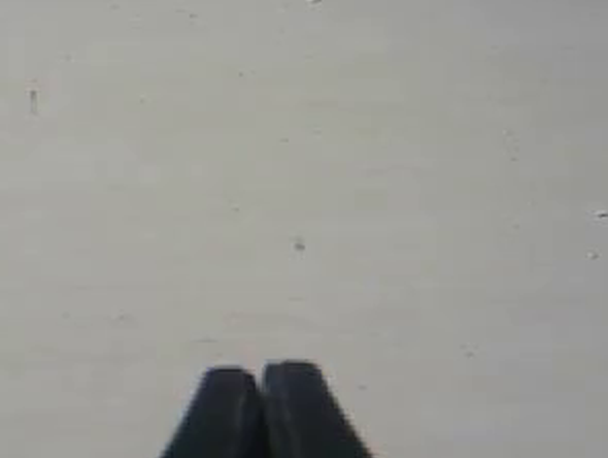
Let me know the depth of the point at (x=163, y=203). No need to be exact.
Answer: About 44 cm.
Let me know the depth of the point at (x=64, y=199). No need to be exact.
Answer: About 44 cm.
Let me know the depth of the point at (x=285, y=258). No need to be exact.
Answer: About 42 cm.
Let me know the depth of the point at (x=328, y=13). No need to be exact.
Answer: About 60 cm.
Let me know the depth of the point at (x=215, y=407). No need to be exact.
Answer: About 10 cm.
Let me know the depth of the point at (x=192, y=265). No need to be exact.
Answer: About 41 cm.
